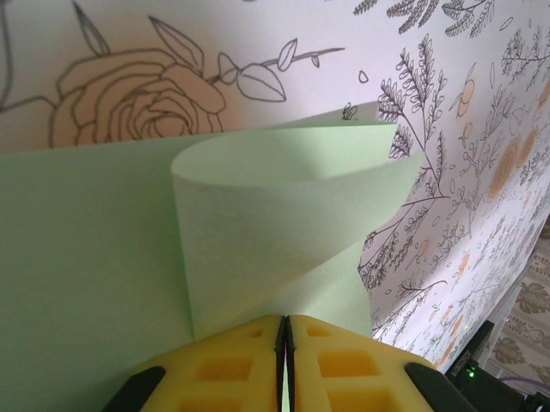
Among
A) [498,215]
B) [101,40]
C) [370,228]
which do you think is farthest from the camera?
[498,215]

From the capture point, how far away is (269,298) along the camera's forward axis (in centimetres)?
8.1

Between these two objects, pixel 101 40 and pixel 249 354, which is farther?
pixel 249 354

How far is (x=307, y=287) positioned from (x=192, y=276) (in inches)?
1.47

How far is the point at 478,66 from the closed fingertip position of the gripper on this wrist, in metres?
0.115

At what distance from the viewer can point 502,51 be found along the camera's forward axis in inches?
5.20

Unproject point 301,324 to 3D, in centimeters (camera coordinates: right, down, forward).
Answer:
(0.6, 2.8, 8.1)

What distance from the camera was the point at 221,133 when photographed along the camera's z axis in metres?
0.059

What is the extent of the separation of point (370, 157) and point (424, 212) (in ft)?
0.211

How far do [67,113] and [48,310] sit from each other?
29mm

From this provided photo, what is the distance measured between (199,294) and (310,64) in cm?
5.1

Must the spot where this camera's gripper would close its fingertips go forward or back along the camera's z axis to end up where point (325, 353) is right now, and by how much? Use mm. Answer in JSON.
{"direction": "back", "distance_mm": 24}

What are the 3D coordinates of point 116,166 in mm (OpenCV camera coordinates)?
(-24, -6, 49)

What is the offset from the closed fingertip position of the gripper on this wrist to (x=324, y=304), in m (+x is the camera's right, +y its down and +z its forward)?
(0.013, -0.004, 0.010)

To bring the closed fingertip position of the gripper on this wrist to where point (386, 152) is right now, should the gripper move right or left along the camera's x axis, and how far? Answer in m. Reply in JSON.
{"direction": "right", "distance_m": 0.029}

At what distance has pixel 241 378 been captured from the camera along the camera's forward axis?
0.068m

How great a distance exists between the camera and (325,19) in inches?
2.55

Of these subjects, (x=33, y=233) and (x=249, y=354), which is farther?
(x=249, y=354)

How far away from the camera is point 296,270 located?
3.19 inches

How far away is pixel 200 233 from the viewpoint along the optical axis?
0.201ft

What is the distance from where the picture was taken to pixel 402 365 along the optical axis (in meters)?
0.063

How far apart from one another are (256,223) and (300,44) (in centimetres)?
3.5

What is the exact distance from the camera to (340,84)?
0.245 ft

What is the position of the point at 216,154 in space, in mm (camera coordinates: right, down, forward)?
(-11, -9, 58)

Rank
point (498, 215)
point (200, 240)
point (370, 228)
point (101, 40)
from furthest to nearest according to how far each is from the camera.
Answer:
point (498, 215) > point (370, 228) > point (200, 240) > point (101, 40)

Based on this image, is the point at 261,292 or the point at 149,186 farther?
the point at 261,292
